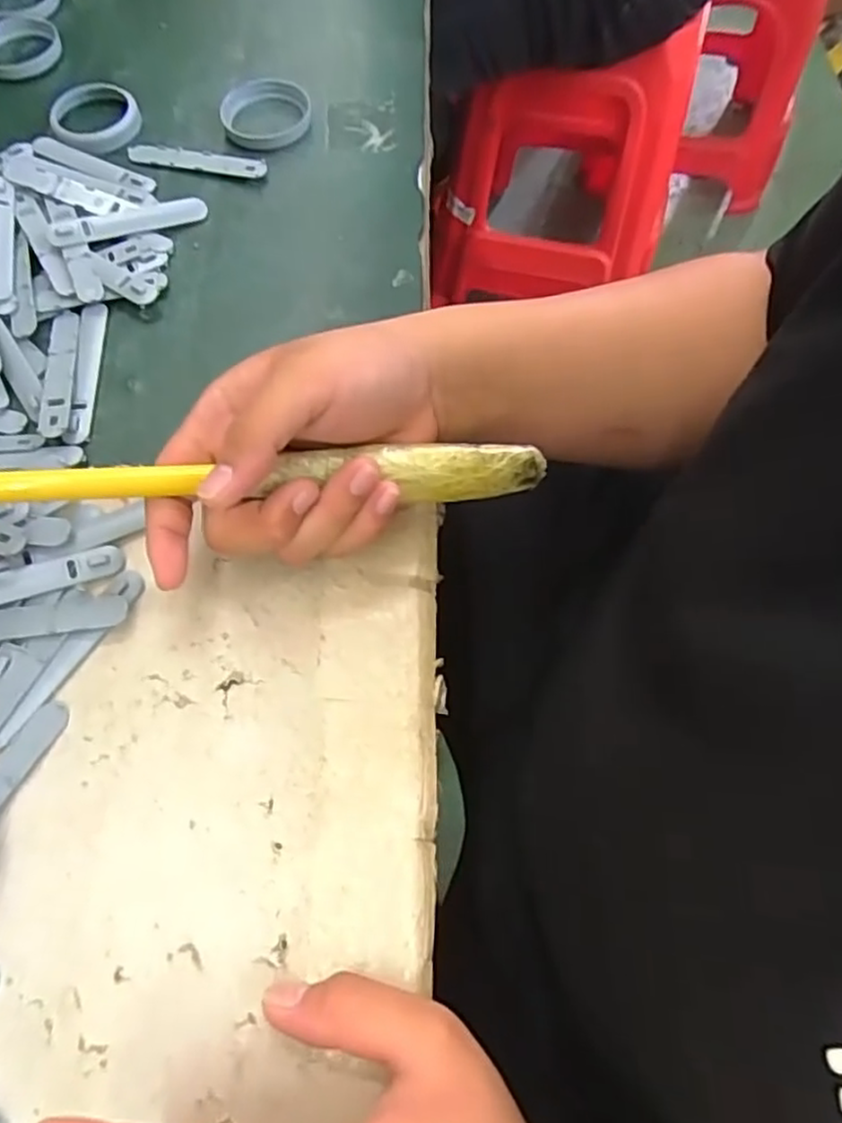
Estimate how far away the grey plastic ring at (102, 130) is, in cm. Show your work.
Edges: (48, 119), (142, 119)
Physical size ≈ 6.3 cm
Apparent size = 142 - 48 = 94 px
Focal length ≈ 700 px
Distance = focal length × physical size / apparent size = 700 × 6.3 / 94 = 46.9 cm
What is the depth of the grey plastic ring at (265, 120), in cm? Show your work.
Edges: (218, 114), (311, 114)
Physical size ≈ 6.2 cm
Apparent size = 311 - 218 = 93 px
Distance = focal length × physical size / apparent size = 700 × 6.2 / 93 = 46.7 cm
